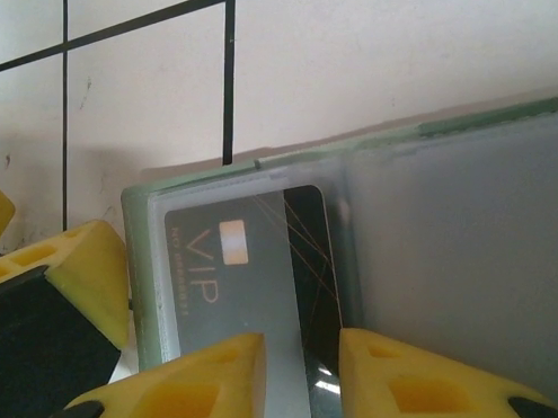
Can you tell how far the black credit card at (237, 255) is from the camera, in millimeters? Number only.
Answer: 118
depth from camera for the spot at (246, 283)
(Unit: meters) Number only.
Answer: 0.117
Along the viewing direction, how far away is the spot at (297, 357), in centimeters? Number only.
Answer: 10.9
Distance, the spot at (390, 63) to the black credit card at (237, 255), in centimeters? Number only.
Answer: 6.1
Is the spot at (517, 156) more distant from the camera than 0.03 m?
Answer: yes
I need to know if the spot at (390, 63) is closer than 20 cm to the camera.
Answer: yes
